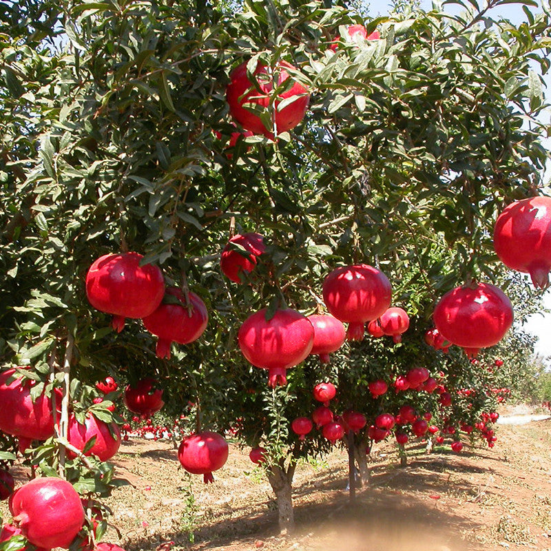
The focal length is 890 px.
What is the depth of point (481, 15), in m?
1.11
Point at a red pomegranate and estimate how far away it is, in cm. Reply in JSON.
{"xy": [263, 98], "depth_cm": 108.9}
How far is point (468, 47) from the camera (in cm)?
109.3
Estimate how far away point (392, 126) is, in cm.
113.9
